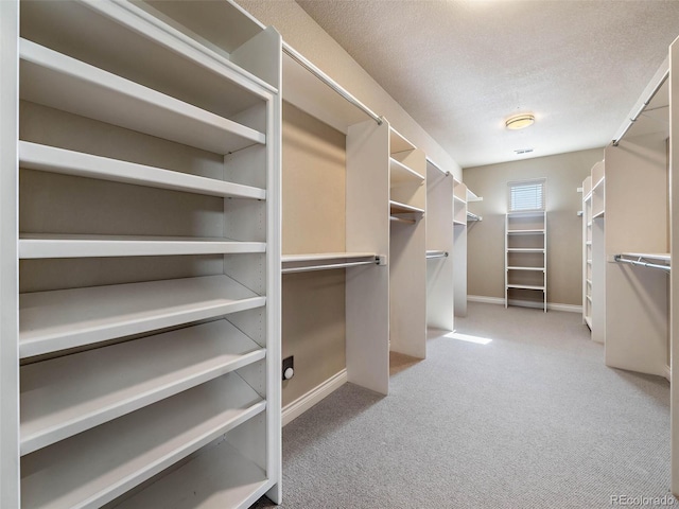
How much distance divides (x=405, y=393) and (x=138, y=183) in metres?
2.07

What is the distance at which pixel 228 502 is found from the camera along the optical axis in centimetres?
107

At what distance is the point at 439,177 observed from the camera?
3584 millimetres

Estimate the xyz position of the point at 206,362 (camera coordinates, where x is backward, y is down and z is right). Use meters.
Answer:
(-1.04, 0.39, -0.48)

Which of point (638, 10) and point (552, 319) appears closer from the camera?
point (638, 10)

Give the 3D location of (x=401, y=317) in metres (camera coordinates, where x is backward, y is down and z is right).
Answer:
(-2.92, 0.64, 0.63)

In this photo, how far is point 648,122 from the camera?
2082 mm

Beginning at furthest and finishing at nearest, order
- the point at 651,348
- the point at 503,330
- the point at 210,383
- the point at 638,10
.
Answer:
the point at 503,330 → the point at 651,348 → the point at 638,10 → the point at 210,383

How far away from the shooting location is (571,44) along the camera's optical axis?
2207 mm

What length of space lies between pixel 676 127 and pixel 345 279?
190 centimetres

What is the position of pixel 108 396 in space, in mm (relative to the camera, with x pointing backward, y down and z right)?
(-809, 398, -648)

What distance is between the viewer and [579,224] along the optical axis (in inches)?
189

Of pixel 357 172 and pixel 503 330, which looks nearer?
pixel 357 172

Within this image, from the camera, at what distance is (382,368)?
6.94 ft

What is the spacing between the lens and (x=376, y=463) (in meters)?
1.42

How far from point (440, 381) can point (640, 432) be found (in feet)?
3.71

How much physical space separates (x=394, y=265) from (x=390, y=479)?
189 centimetres

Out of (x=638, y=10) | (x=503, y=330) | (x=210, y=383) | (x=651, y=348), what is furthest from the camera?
(x=503, y=330)

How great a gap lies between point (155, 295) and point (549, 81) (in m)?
3.59

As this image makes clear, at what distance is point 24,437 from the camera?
63 cm

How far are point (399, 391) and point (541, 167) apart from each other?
4972mm

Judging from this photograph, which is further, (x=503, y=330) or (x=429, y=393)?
(x=503, y=330)

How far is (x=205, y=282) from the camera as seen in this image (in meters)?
1.22
